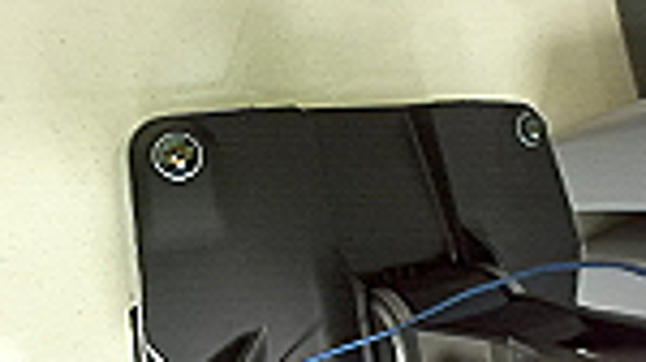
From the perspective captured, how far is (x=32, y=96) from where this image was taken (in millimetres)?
654

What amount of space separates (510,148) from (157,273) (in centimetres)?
53.1

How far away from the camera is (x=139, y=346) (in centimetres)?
40.4

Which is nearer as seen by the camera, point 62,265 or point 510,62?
point 62,265

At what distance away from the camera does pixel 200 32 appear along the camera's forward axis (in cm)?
76.3

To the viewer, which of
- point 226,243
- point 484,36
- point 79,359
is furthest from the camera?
point 484,36

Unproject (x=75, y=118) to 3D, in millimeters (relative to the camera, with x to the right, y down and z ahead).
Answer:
(-423, -107, 668)

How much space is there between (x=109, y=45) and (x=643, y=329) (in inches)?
32.52

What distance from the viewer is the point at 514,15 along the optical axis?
108.7 centimetres

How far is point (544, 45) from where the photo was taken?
1114 millimetres

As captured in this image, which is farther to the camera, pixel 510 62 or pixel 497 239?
pixel 510 62

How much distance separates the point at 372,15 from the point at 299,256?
676 mm

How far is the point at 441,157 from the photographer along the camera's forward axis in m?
0.57

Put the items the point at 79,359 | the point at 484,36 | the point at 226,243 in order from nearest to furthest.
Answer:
the point at 226,243, the point at 79,359, the point at 484,36

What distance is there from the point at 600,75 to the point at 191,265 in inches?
51.50

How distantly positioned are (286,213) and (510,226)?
34.0 cm

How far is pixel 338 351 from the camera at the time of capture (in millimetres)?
409

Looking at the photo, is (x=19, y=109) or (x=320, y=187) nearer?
(x=320, y=187)

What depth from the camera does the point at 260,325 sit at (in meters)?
0.43

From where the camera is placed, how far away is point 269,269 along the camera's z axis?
0.45 meters

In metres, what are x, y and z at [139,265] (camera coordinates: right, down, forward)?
(-0.195, 0.090, 0.417)

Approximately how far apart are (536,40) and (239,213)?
104.6 centimetres

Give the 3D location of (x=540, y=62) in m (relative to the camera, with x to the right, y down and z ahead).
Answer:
(0.610, -0.333, 1.097)
